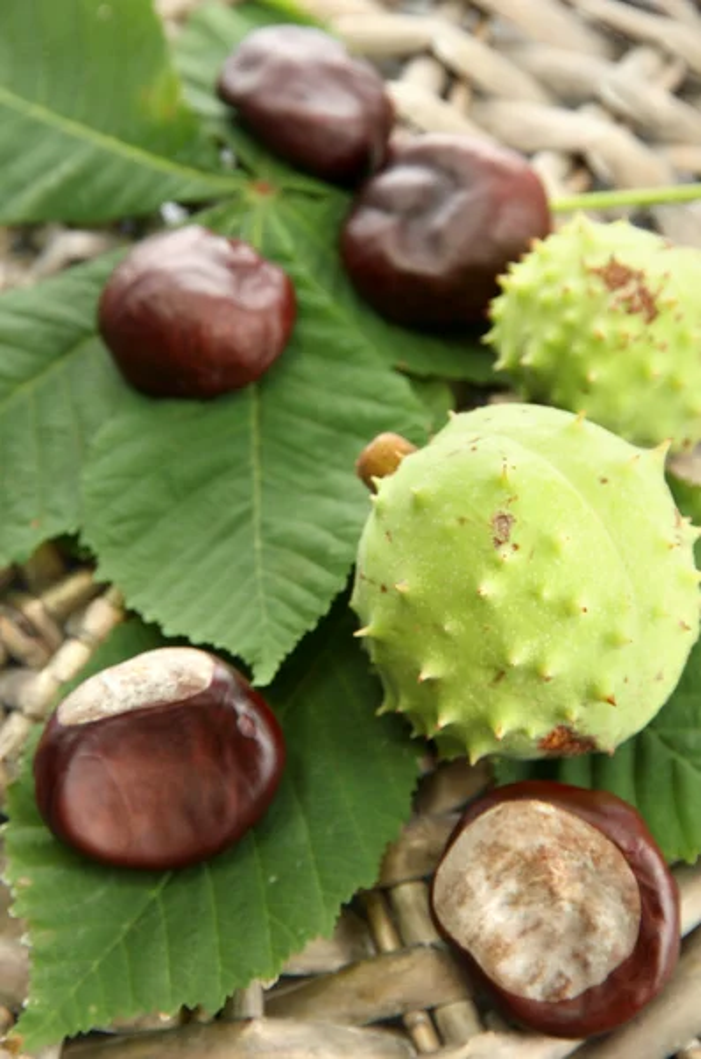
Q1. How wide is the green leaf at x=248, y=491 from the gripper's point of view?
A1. 49 mm

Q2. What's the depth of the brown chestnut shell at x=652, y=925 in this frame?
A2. 221 mm

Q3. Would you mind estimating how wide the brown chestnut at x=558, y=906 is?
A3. 32 mm

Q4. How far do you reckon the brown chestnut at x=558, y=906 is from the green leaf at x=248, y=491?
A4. 73 mm

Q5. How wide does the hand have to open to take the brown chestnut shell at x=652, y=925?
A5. 29 mm

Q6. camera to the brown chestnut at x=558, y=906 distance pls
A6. 227 mm

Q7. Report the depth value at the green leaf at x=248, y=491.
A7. 260 mm

